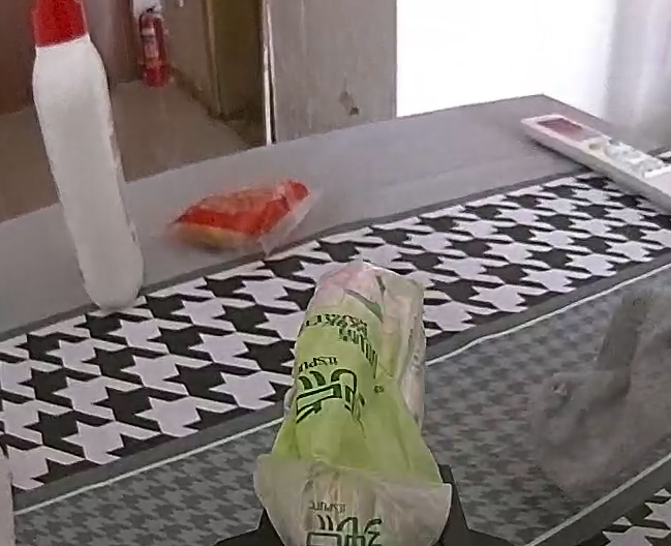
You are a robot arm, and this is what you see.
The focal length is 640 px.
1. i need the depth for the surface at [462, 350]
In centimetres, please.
29.9 centimetres
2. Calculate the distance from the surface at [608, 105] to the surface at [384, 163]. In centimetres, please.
152.2 centimetres
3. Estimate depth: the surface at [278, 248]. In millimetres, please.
382 millimetres
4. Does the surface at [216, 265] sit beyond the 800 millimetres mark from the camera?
no
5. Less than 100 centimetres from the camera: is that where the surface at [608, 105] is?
no
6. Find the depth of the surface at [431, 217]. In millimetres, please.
410 millimetres
